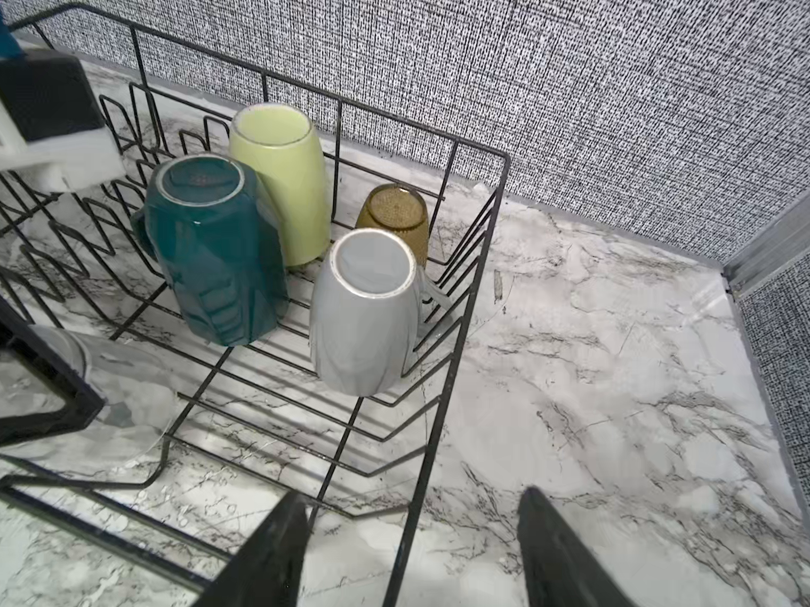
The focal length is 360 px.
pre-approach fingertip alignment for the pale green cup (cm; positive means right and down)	-9.5, -7.1
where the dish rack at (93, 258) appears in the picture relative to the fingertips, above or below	above
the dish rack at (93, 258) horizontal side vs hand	left
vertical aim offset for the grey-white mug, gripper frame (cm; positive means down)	-0.5
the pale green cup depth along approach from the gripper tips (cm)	22.3
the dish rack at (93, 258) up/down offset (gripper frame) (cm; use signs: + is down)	2.4
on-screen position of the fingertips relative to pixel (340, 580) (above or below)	above
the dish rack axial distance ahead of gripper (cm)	25.6
